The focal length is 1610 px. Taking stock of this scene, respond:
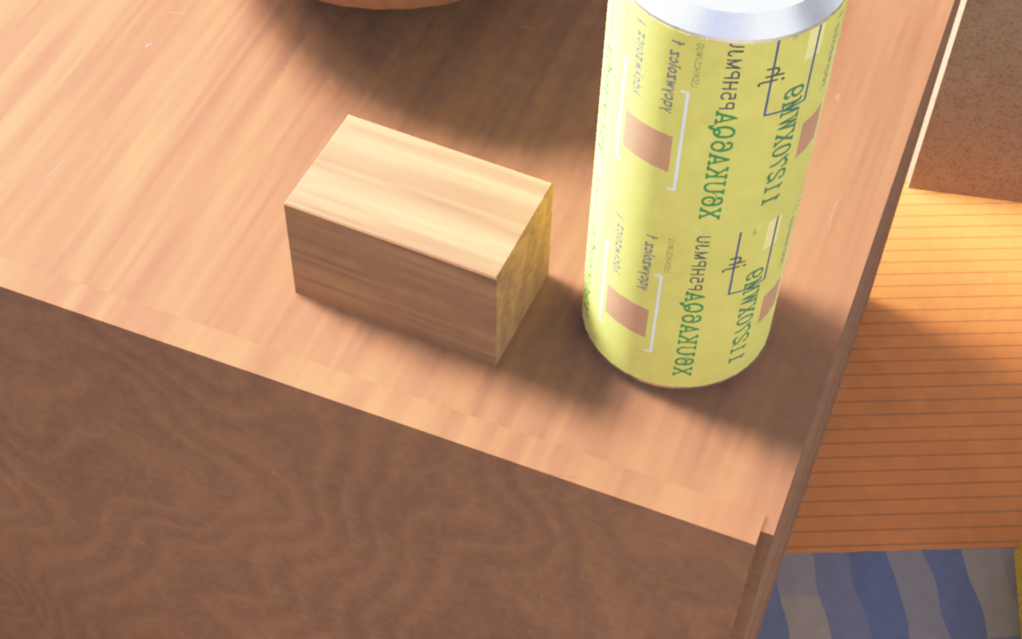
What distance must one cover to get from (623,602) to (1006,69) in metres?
0.512

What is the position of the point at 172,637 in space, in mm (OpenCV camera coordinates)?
(-129, 121, 613)

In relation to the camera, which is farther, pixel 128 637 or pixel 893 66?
pixel 128 637

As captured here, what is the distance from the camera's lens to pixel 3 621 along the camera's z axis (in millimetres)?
671

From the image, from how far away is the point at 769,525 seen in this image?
0.417 meters

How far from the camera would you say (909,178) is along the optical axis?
94.4 centimetres

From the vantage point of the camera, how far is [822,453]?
2.712 feet

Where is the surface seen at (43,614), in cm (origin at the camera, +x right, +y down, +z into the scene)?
(-18.8, 11.9, 64.7)

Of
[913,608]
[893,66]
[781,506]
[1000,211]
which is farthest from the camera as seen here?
[1000,211]

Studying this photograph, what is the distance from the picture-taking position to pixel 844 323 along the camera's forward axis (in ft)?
1.506

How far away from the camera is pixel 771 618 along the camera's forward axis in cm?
76.8

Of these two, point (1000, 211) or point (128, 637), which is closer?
point (128, 637)

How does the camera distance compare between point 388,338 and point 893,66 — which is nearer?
point 388,338

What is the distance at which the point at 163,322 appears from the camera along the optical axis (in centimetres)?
45.4

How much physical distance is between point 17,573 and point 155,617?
2.45 inches

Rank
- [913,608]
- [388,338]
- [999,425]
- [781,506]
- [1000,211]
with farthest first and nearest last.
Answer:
[1000,211] > [999,425] > [913,608] > [388,338] > [781,506]

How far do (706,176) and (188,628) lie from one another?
0.318 meters

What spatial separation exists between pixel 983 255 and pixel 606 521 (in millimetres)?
546

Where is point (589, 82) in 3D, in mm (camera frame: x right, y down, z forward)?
(25, -76, 518)

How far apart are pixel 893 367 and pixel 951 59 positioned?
0.551 ft

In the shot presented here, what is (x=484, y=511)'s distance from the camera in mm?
452

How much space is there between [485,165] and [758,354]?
91 mm

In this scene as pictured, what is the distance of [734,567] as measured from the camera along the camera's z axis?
1.393 ft
